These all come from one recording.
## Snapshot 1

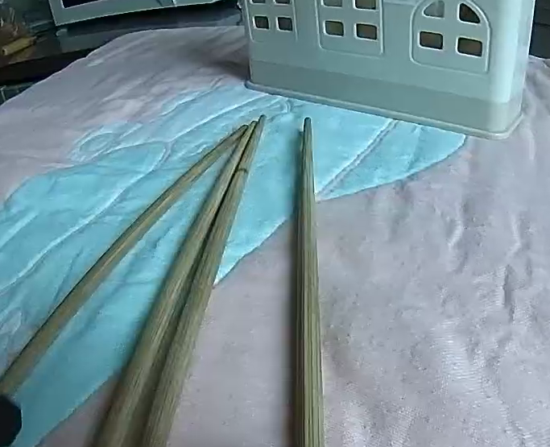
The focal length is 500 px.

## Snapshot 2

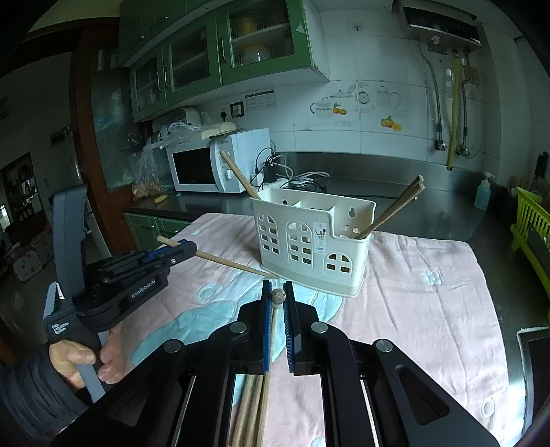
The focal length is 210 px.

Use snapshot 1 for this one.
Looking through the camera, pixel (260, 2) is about 318 mm away.
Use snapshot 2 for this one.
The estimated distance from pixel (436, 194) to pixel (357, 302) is 744 mm.
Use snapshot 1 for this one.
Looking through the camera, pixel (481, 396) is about 130 mm away.
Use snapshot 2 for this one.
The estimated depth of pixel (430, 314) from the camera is 246 mm.
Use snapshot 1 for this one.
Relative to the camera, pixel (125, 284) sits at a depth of 193 mm.
